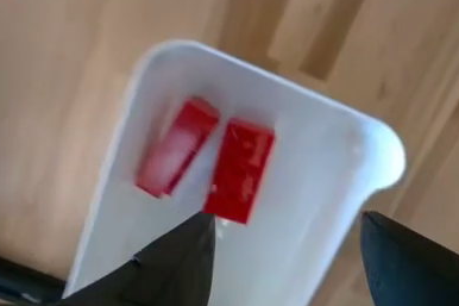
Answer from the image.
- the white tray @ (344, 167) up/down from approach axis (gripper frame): 4.1 centimeters down
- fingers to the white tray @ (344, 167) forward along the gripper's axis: 16.2 centimeters
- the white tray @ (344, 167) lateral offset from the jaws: 5.0 centimeters right
